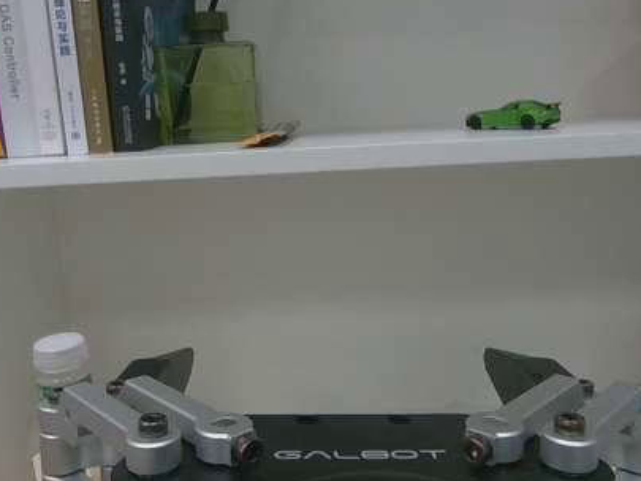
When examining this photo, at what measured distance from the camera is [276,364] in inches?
29.76

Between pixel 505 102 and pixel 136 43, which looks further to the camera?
pixel 505 102

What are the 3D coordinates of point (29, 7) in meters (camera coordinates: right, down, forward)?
(-0.232, -0.186, 0.481)

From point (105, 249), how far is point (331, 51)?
13.54 inches

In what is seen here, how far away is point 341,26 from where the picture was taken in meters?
0.669

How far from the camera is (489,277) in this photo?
28.99 inches

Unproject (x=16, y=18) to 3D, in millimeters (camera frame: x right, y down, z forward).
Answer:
(-245, -180, 488)

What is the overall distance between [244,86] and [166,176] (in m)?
0.140

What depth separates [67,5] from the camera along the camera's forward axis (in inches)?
18.95

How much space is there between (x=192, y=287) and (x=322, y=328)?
0.161 m

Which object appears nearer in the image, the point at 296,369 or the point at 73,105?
the point at 73,105

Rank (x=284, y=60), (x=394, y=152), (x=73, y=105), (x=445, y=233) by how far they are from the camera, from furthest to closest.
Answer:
(x=445, y=233), (x=284, y=60), (x=73, y=105), (x=394, y=152)

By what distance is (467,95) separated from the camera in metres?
0.688

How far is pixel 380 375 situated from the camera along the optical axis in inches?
29.98

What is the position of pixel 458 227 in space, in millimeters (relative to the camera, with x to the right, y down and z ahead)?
(159, -16, 722)

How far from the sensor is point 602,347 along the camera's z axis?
758 millimetres

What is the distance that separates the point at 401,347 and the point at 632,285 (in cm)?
28.2

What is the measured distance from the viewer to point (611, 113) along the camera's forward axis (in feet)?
2.280

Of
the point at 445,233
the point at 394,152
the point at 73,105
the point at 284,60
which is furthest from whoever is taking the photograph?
the point at 445,233

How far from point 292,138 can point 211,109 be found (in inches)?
3.26

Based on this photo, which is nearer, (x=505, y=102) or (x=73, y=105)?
(x=73, y=105)

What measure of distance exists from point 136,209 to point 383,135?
12.26 inches

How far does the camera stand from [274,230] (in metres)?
0.719
